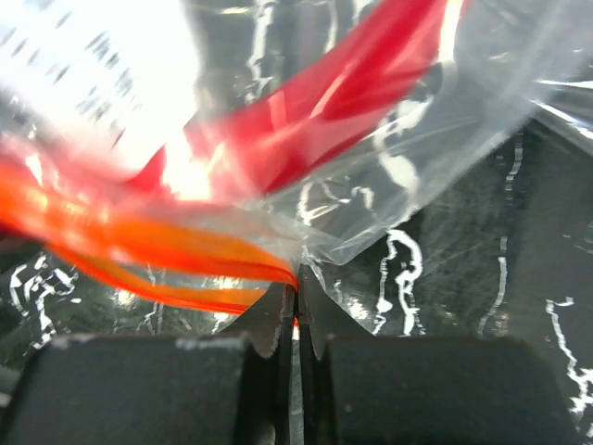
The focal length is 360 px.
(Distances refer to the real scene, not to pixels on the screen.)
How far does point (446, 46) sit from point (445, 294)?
0.389ft

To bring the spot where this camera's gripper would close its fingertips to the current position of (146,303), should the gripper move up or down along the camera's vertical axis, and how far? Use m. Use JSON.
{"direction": "down", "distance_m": 0.027}

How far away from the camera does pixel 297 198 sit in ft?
0.62

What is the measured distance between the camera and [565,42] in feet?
0.50

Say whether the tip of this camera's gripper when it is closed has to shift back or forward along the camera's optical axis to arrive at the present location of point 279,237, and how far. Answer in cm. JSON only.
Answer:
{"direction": "forward", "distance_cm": 4.1}

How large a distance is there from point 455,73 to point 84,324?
0.844ft

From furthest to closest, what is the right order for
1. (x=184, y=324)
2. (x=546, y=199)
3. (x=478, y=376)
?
1. (x=184, y=324)
2. (x=546, y=199)
3. (x=478, y=376)

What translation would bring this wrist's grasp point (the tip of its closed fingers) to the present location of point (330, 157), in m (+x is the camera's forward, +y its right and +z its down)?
(0.033, 0.017, -0.054)

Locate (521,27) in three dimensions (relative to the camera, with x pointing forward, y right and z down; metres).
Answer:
(0.156, 0.096, -0.086)

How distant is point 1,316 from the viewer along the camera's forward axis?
9.57 inches

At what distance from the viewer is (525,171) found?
0.17m

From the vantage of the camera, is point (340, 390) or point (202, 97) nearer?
point (340, 390)

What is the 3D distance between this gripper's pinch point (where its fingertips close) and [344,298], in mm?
56

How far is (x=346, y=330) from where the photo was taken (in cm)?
8.2

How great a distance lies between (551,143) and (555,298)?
7.5cm

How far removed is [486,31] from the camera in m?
0.16

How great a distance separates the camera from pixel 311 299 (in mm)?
103

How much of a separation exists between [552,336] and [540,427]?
189 millimetres

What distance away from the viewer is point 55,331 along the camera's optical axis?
23.7 centimetres

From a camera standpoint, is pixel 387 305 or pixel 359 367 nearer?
pixel 359 367

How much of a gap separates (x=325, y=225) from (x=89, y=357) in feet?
0.53

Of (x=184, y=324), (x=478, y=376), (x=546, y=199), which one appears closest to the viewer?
(x=478, y=376)

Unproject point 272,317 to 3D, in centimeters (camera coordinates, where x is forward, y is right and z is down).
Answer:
(9.1, -0.7, 2.3)

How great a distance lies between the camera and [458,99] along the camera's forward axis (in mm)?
167

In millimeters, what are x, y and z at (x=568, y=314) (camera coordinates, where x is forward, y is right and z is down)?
(176, 132, 43)

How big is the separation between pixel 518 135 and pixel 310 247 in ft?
0.37
